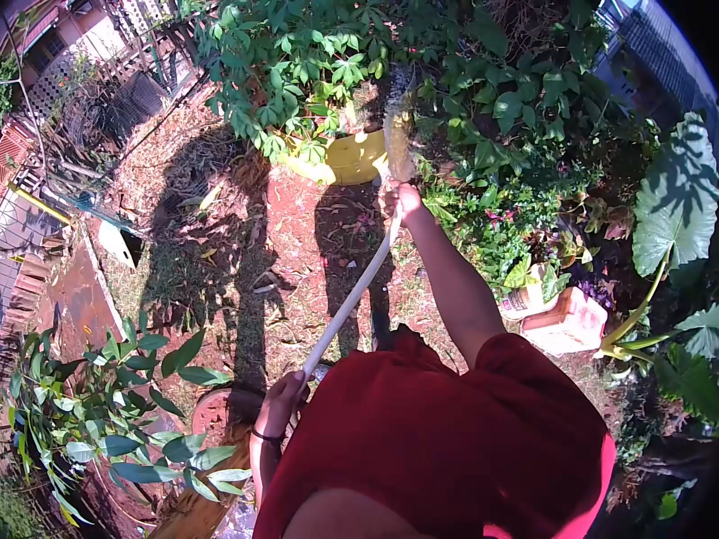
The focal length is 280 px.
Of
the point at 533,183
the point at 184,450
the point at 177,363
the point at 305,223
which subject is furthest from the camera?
the point at 305,223

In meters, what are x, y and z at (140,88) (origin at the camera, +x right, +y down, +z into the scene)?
(-1.689, -1.481, 1.304)

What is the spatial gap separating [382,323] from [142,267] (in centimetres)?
168.7

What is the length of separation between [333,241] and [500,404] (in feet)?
4.84

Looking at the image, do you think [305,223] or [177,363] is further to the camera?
[305,223]

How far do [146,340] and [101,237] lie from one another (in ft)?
4.78

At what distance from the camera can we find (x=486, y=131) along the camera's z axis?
1.12m

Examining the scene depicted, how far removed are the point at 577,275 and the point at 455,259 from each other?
5.095 ft

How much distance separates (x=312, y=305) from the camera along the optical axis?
155.0 centimetres

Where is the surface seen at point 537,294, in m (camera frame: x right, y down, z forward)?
(0.972, 0.129, 1.270)

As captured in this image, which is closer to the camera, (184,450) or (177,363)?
(184,450)

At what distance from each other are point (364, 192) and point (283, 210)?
51.8 cm

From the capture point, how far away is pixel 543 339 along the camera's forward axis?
4.782ft

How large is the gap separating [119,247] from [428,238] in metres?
1.90

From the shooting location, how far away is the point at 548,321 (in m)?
1.33

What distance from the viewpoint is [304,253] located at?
1622 millimetres

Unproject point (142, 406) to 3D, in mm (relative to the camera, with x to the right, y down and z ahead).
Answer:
(-667, 430, 582)

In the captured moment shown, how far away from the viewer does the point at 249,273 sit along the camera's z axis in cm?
155.9

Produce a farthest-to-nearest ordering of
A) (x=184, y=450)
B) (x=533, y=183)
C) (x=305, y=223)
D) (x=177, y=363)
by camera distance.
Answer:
1. (x=305, y=223)
2. (x=533, y=183)
3. (x=177, y=363)
4. (x=184, y=450)

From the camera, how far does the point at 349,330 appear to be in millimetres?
1520

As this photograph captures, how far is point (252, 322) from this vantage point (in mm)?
1491

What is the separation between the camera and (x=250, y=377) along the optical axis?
1442 millimetres

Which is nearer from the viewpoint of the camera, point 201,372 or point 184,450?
point 184,450
